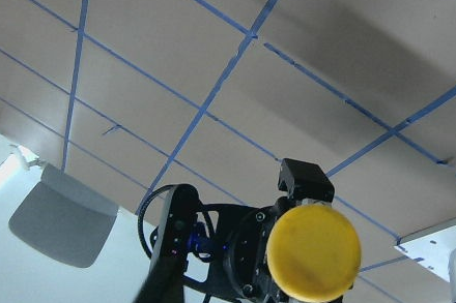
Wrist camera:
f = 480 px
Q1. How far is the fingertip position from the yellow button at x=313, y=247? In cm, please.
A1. 12.5cm.

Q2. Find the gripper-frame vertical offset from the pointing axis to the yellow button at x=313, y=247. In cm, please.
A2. Down by 4.5cm.

